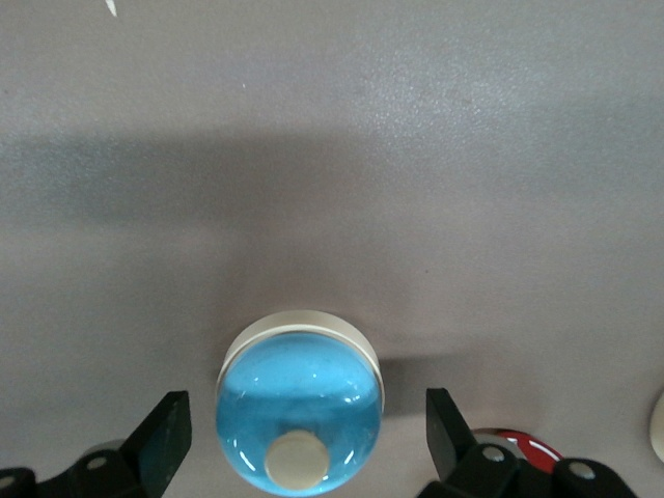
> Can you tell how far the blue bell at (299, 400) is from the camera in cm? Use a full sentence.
The distance from the camera to the blue bell at (299, 400) comes out to 12.5 cm.
